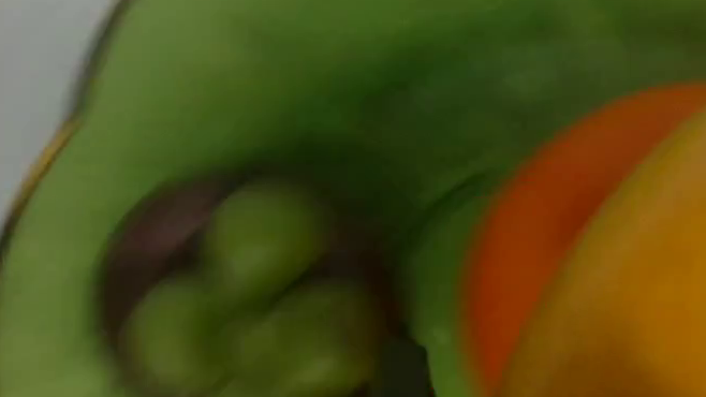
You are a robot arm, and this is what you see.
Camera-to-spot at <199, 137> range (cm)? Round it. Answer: approximately 21 centimeters
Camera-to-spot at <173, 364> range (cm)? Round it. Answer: approximately 20 centimeters
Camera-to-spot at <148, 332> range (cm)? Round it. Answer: approximately 20 centimeters
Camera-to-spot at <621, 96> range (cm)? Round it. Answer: approximately 22 centimeters
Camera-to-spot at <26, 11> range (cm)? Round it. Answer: approximately 25 centimeters
